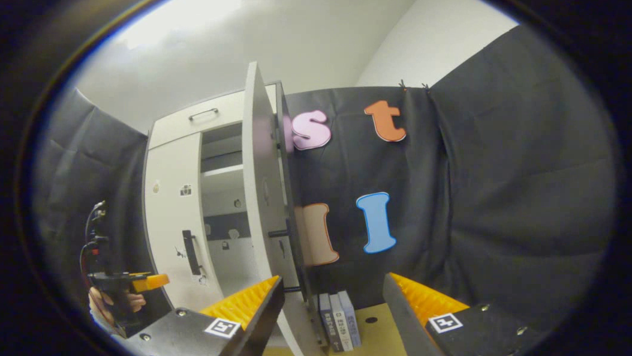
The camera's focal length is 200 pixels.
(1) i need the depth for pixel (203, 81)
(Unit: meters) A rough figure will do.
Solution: 1.69m, roughly.
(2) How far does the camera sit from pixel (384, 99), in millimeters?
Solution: Pixel (384, 99) sits about 952mm away.
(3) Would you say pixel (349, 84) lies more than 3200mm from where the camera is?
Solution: no
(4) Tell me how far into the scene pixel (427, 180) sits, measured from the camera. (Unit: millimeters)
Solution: Pixel (427, 180) sits about 817mm away.
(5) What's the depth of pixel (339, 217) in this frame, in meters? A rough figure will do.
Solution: 0.83m from the camera.
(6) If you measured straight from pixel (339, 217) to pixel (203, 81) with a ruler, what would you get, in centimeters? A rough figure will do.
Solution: About 224cm, straight-line.
